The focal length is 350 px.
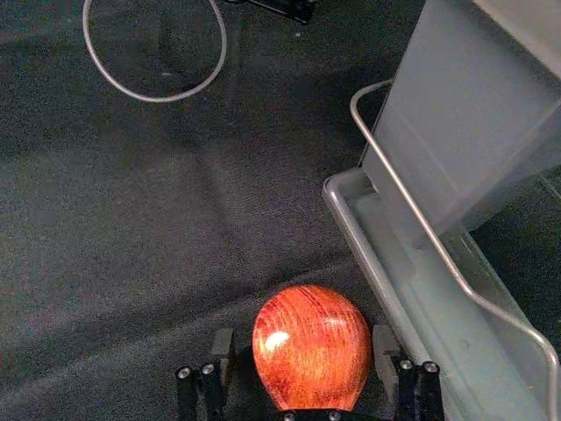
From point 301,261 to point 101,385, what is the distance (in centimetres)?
13.2

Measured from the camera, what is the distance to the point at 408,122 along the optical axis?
5.61 inches

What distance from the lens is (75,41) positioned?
29.7 centimetres

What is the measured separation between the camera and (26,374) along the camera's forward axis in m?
0.189

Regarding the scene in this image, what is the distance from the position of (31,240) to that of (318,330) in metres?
0.192

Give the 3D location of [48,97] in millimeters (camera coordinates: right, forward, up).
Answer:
(-184, 272, 90)

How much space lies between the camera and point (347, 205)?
8.44 inches

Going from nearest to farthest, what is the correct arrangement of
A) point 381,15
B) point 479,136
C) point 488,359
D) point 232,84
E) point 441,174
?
1. point 479,136
2. point 441,174
3. point 488,359
4. point 232,84
5. point 381,15

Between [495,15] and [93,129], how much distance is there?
0.859ft

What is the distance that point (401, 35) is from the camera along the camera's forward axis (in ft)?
1.030

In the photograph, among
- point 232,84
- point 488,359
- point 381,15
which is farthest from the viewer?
point 381,15

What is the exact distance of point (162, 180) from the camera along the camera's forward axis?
0.790 feet

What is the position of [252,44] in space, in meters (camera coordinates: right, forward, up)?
(-0.024, 0.302, 0.147)

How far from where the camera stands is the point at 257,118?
26.5 centimetres

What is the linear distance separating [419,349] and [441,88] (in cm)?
13.1

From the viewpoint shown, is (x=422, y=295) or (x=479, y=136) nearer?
(x=479, y=136)

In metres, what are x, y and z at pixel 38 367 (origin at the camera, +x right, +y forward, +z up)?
(-0.135, 0.191, -0.087)

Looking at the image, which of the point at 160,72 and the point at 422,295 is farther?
the point at 160,72

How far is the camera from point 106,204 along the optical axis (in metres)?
0.233

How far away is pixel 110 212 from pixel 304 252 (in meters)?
0.132

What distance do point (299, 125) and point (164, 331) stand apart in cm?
17.0

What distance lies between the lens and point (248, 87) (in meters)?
0.279

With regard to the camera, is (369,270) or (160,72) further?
(160,72)
